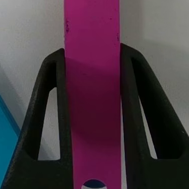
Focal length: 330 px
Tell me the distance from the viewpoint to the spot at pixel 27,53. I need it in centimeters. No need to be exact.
13cm.
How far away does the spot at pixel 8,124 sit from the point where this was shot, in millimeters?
121mm.
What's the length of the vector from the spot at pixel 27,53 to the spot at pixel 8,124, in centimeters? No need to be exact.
3cm.
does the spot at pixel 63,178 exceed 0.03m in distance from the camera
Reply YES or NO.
YES.
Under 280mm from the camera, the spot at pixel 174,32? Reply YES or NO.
YES.
